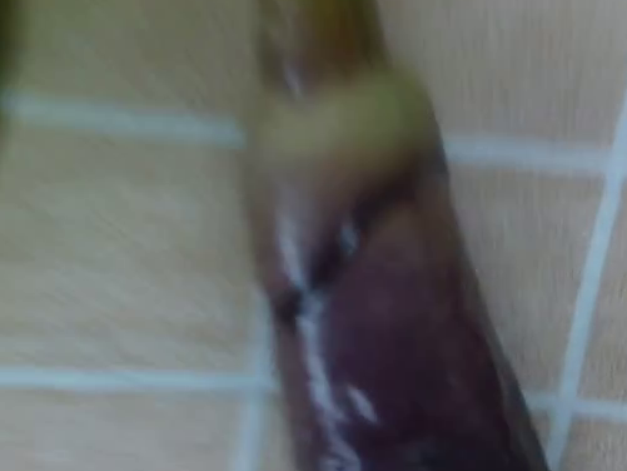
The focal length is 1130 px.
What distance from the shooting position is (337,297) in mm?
159

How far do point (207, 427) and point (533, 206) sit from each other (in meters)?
0.063

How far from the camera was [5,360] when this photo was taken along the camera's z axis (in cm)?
17.7

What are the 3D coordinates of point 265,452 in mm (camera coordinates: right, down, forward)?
(-8, 36, 185)

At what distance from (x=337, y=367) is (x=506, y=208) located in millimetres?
39

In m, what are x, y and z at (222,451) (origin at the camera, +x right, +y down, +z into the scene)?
(-0.015, 0.035, 0.184)

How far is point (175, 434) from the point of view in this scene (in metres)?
0.182

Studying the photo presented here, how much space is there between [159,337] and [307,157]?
0.040 m

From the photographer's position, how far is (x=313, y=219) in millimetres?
158

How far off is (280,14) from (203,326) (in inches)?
1.95

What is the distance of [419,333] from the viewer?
15.9cm

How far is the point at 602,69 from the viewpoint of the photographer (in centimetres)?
17.2

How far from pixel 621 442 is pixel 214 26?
9.6 centimetres

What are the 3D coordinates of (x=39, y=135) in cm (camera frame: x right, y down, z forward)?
(-4.0, -1.4, 16.9)

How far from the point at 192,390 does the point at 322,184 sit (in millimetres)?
44

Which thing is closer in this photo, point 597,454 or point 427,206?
point 427,206

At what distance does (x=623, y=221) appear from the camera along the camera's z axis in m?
0.179

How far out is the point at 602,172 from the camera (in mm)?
177

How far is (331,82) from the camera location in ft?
0.522
